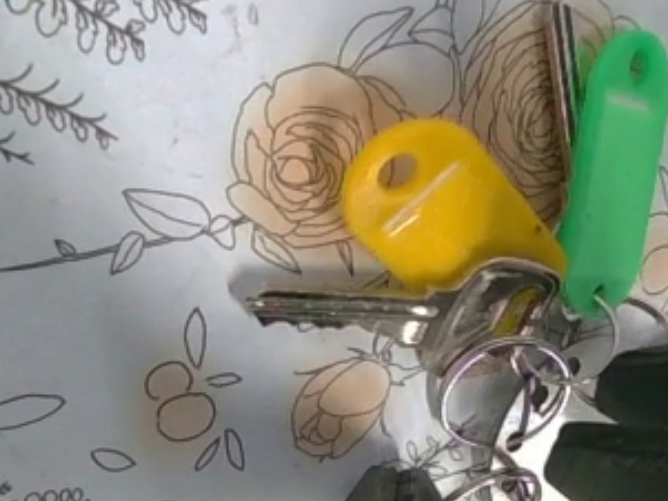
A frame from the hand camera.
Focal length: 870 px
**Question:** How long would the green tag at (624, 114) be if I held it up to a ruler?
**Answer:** Estimated 4.7 centimeters.

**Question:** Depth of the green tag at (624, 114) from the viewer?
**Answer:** Close to 14.4 centimeters.

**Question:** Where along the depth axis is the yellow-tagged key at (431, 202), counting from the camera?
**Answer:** Approximately 12.4 centimeters.

